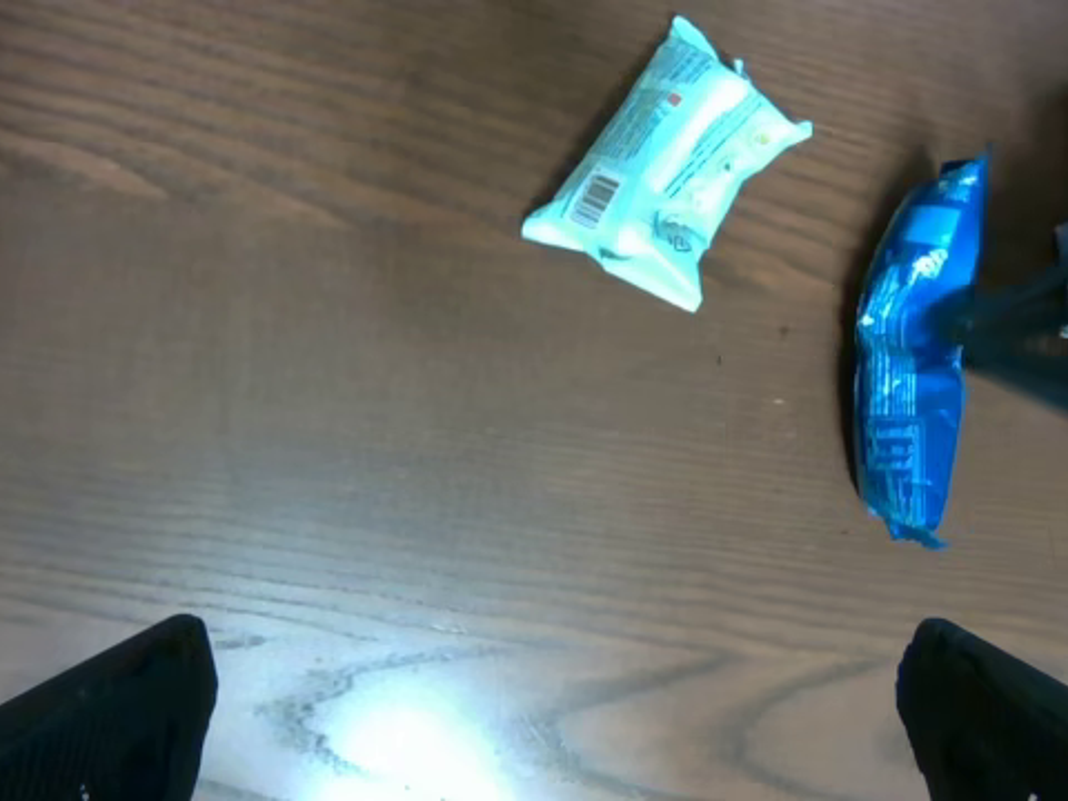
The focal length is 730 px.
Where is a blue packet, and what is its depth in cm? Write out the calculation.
Location: (931, 248)
Opposite edges: (892, 537), (929, 183)
Apparent size = sqrt((929 - 892)^2 + (537 - 183)^2) = 356 px
Actual size ≈ 17.3 cm
Depth = focal length * actual size / apparent size = 730 * 17.3 / 356 = 35.5 cm
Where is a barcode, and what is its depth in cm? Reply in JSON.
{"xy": [604, 185], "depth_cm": 31.1}
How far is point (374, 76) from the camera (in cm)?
32.1
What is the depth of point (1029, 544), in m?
0.39
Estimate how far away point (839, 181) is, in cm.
36.9
